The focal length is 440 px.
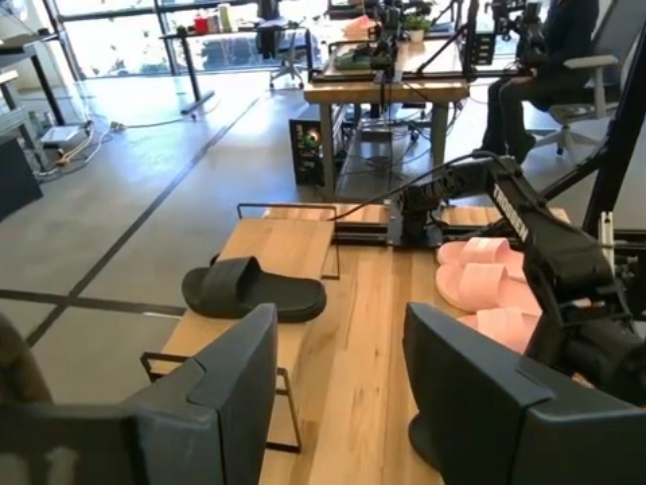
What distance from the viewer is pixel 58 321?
83.26 inches

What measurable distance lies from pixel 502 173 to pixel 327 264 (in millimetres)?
477

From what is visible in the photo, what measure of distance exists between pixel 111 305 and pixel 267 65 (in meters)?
3.900

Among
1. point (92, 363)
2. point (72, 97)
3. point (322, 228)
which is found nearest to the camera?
point (322, 228)

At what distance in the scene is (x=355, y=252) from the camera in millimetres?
1030

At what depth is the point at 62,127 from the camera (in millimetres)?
4088

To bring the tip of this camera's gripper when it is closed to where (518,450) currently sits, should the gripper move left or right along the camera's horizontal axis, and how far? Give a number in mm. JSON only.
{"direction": "right", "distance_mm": 22}

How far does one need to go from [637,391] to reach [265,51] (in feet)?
16.323

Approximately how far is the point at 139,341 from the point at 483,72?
7.059 feet

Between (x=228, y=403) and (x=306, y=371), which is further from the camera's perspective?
(x=306, y=371)

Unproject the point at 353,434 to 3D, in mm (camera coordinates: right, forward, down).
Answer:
(45, 654, 289)

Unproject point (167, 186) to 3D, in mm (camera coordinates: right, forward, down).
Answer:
(-1189, 3272, -426)

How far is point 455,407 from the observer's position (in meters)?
0.079

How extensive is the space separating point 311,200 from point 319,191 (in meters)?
0.130

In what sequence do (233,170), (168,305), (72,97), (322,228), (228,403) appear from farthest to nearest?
(72,97)
(233,170)
(168,305)
(322,228)
(228,403)

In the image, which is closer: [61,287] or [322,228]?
[322,228]

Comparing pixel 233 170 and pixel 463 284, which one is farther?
pixel 233 170

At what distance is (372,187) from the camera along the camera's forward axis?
292.3 centimetres

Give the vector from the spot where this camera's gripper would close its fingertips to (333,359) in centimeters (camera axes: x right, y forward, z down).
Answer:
(1.2, 66.6, 18.7)

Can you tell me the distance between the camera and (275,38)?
15.484 feet

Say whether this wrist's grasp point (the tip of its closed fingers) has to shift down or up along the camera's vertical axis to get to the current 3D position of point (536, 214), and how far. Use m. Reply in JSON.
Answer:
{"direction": "up", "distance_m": 0.054}

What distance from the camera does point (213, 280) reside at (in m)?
0.659

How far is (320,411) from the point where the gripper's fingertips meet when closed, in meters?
0.631

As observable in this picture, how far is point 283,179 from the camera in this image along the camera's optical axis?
324.5 centimetres

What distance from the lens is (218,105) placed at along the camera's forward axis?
4817 millimetres

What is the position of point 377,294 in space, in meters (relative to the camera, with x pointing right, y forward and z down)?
(0.111, 0.906, 0.107)

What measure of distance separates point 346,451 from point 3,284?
2546 mm
